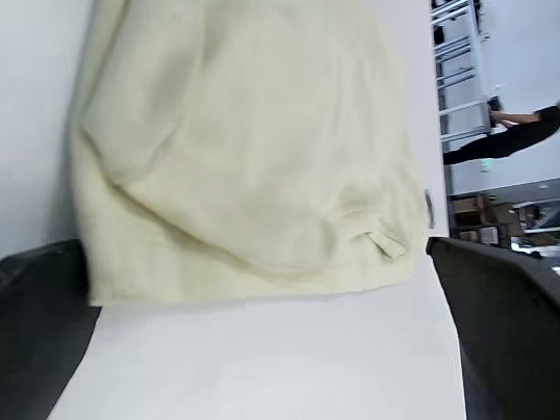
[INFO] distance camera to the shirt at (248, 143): 12.7 centimetres.
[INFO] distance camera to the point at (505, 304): 6.6 centimetres.
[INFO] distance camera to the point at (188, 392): 10.7 centimetres.
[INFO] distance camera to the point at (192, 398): 10.8 centimetres.
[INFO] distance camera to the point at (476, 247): 7.9 centimetres.
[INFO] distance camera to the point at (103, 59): 9.3 centimetres.
